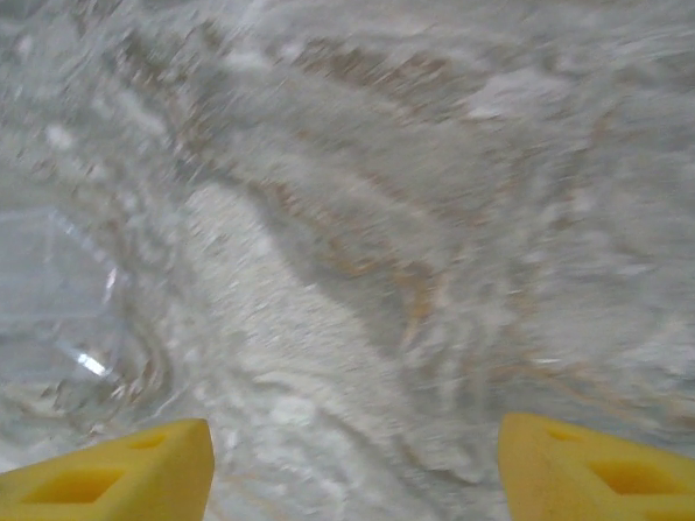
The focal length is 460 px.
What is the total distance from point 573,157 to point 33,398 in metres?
0.34

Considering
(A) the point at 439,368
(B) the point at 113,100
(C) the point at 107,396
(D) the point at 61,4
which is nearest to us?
(A) the point at 439,368

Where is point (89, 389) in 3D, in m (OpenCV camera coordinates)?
(-0.153, 0.077, 0.268)

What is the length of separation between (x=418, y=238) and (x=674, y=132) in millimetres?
134

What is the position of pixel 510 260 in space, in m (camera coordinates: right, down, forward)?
(0.080, 0.000, 0.223)

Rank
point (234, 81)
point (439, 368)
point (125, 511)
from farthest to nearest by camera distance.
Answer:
1. point (234, 81)
2. point (439, 368)
3. point (125, 511)

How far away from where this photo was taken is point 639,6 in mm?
242

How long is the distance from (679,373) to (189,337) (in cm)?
24.1

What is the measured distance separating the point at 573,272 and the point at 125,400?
0.819ft

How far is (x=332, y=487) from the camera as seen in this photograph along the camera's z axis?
0.21m

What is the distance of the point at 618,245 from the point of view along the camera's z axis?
211mm

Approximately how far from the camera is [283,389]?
236 mm

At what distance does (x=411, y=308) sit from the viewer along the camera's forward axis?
230mm

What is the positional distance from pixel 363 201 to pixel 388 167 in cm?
2.4

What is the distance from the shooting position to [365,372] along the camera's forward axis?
227mm

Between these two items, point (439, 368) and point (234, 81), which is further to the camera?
point (234, 81)

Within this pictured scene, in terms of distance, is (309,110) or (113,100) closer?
(309,110)

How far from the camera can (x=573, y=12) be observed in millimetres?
252

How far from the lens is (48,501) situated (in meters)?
0.07

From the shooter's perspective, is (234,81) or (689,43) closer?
(689,43)

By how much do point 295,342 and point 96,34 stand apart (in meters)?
0.30

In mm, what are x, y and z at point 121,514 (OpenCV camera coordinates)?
(-30, 34, 60)

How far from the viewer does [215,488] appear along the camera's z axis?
23.1 centimetres
